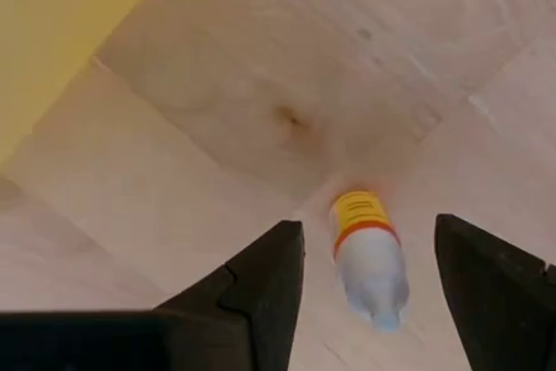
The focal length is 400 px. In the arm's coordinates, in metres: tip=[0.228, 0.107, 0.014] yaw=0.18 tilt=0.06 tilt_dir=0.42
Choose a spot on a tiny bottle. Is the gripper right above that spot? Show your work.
Tiny bottle: at (367, 247)
Going straight down, the gripper lands at: (371, 228)
Offset right in the image ~ -0.002 m
Offset up in the image ~ -0.001 m
Image right, in the arm's axes = (cos(yaw), sin(yaw)) = (cos(0.18), sin(0.18)) = (0.984, 0.179)
Image up, in the arm's axes = (-sin(yaw), cos(yaw)) = (-0.179, 0.984)
Move = offset right * image right + offset up * image up = -0.002 * (0.984, 0.179) + (-0.001) * (-0.179, 0.984) = (-0.002, -0.001) m
Goal = tip + move = (0.228, 0.107) + (-0.002, -0.001) = (0.226, 0.106) m
Length of the move = sqrt((-0.002)**2 + (-0.001)**2) = 0.002 m
Lined up (within 0.02 m)? 0.002 < 0.02, so yes
